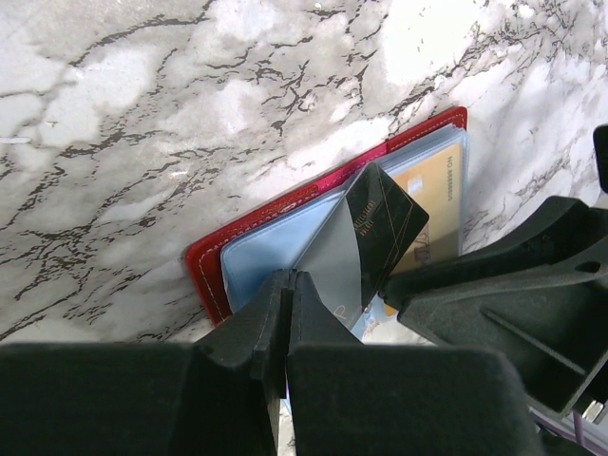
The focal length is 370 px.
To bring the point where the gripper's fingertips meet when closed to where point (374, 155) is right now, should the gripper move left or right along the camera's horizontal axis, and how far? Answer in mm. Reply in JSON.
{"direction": "right", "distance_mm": 37}

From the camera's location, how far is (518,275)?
16.3 centimetres

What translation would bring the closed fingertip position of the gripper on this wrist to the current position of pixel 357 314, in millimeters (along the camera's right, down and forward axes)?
(32, 22, 37)

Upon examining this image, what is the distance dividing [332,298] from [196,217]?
75mm

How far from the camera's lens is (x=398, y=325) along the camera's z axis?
250mm

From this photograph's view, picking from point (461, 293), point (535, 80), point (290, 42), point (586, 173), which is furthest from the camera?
point (586, 173)

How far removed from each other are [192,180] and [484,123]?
0.182 m

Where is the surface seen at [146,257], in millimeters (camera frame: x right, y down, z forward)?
(-51, 8, 119)

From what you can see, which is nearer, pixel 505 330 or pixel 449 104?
pixel 505 330

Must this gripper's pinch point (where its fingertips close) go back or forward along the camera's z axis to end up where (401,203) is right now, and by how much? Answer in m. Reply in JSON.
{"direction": "forward", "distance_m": 0.020}

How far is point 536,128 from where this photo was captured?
0.886ft

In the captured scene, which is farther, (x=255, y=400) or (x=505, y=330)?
(x=505, y=330)

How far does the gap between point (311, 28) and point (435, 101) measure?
3.33 inches

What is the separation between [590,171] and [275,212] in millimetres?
419

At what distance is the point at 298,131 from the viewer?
0.451ft

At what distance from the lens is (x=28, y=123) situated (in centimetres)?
8.7

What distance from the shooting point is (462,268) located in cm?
19.0

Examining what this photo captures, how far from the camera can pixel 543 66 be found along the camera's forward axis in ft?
0.787

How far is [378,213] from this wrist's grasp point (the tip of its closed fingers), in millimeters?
50

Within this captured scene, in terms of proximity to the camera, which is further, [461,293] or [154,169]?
[461,293]

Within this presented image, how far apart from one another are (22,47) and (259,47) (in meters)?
0.061

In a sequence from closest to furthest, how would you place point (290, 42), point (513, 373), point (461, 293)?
point (513, 373) < point (290, 42) < point (461, 293)

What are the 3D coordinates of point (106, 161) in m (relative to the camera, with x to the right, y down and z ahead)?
(-0.055, -0.020, 0.101)

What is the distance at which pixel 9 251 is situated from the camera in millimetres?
94

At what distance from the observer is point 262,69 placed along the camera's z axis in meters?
0.119

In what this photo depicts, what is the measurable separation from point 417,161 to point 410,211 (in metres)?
0.024

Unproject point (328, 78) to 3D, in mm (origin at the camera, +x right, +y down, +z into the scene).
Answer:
(8, -57, 136)
